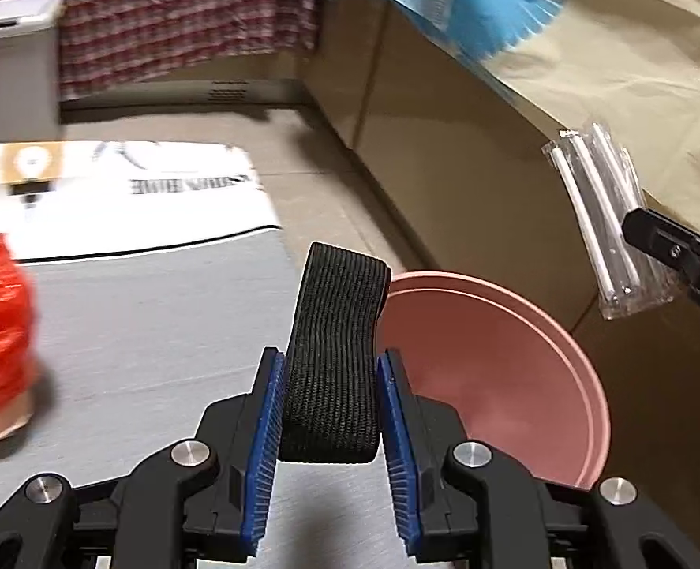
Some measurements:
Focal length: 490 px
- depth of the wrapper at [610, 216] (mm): 223
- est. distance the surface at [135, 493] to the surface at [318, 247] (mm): 90
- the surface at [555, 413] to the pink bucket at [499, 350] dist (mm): 88
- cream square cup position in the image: not in frame
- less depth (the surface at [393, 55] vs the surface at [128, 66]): surface at [393, 55]
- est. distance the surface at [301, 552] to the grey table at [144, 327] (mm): 168
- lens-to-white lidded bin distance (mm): 683
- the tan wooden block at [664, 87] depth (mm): not visible
